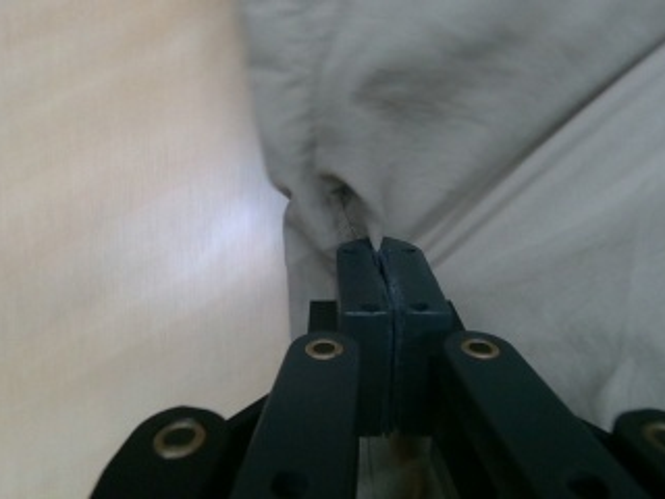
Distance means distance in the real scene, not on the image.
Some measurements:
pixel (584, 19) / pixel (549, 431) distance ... 9.8 cm
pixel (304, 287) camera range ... 10.4 cm
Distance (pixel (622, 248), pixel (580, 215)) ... 1.2 cm
